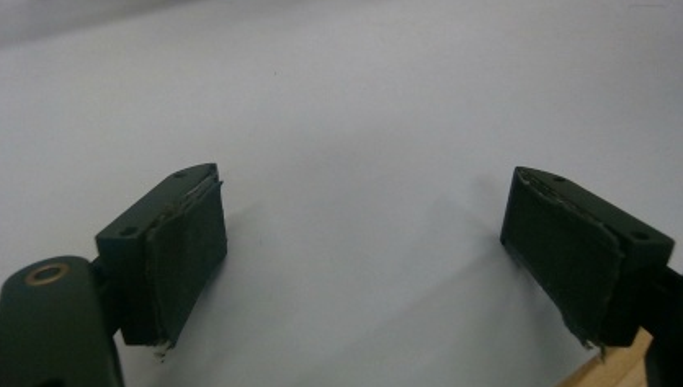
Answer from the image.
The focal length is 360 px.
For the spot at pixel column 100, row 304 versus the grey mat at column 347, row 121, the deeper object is the grey mat at column 347, row 121.
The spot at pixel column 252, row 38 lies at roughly 6.2 inches from the camera.
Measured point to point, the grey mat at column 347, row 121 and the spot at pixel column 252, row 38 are 2.6 inches apart.
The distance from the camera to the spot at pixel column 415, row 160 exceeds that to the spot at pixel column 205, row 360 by 1.4 inches.
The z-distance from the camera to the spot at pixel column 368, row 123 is 5.2 inches.
